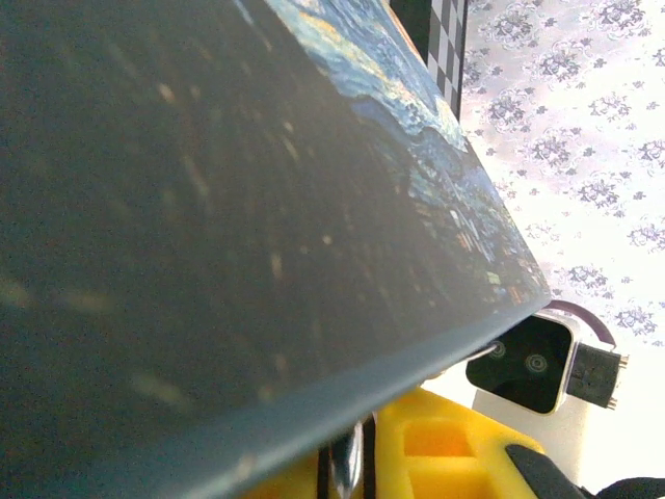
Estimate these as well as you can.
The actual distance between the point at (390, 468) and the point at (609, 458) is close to 24.9 inches.
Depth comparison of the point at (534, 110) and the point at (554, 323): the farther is the point at (534, 110).
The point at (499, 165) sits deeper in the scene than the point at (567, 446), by 15.1 inches.
